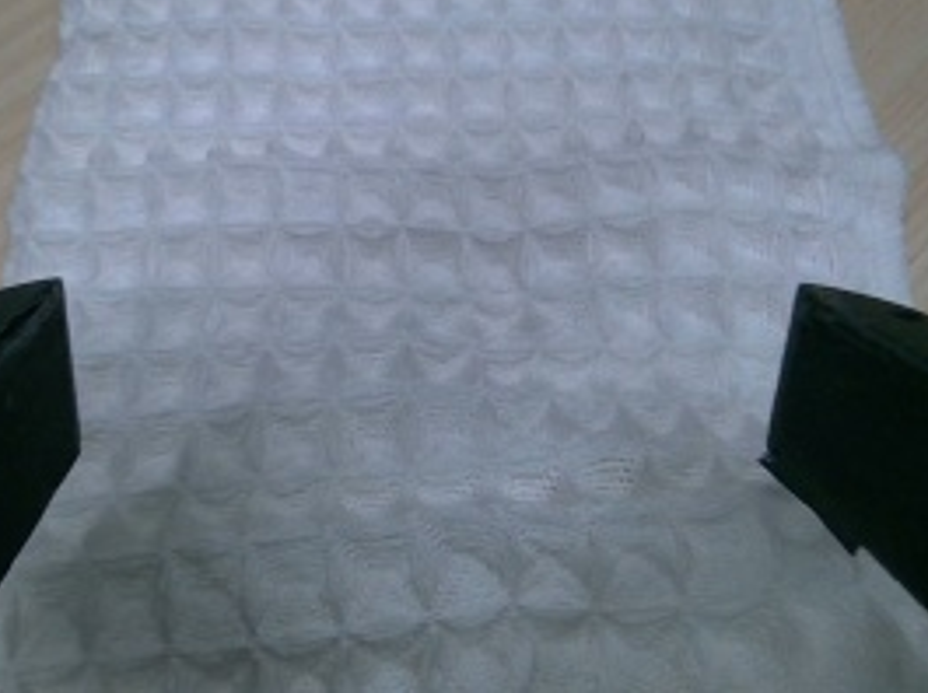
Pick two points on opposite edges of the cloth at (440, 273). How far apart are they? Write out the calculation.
Real size ≈ 16.4 cm
Edges: (5, 273), (905, 273)
Apparent size = 905 - 5 = 900 px
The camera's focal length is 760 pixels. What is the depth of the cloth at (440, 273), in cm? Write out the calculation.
Depth = focal length · real size / apparent size = 760 · 16.4 / 900 = 13.8 cm
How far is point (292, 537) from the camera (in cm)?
12.2
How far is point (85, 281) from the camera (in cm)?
14.0
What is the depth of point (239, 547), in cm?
12.1
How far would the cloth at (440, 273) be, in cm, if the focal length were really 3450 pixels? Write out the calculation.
Depth = focal length · real size / apparent size = 3450 · 16.4 / 900 = 62.9 cm
